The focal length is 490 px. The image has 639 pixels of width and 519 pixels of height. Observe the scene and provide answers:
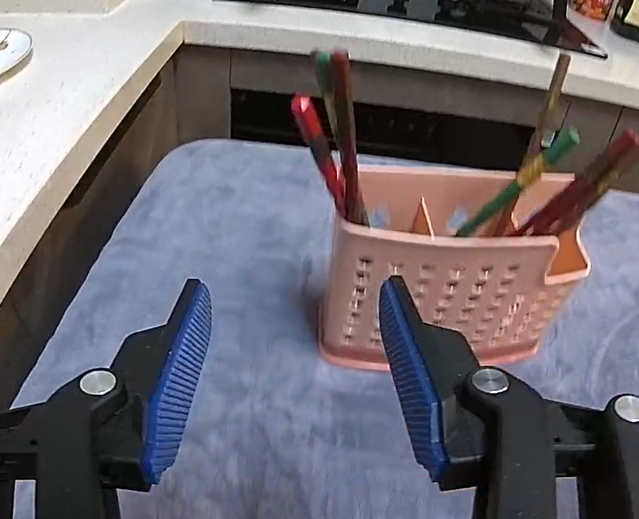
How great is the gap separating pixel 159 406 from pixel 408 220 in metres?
0.28

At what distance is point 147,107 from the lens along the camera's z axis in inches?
23.95

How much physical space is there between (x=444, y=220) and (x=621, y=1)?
101.0cm

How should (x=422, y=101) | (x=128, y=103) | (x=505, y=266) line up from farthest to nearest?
(x=422, y=101) → (x=128, y=103) → (x=505, y=266)

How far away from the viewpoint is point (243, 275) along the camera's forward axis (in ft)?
1.39

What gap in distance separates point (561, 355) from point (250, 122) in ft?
2.08

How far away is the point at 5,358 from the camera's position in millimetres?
363

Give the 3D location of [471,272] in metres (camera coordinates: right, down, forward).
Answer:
(0.092, 0.010, 0.288)

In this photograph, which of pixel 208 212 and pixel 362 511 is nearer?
pixel 362 511

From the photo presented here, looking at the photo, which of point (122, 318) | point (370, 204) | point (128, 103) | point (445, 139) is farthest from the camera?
point (445, 139)

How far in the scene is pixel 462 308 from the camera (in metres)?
0.32

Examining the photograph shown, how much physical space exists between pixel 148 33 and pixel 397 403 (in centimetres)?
58.2

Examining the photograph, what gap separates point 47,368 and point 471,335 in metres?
0.32

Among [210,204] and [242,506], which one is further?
[210,204]

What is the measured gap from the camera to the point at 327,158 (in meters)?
0.22

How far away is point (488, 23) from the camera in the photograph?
0.79 m

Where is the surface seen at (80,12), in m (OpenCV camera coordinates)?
(-0.391, -0.387, 0.648)

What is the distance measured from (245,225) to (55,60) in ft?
1.17

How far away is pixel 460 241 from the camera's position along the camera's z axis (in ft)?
0.88

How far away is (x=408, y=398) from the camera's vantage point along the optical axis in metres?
0.09

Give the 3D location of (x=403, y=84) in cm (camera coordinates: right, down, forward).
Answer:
(13.7, -27.6, 73.7)

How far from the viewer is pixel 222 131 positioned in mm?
828

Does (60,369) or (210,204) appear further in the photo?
(210,204)
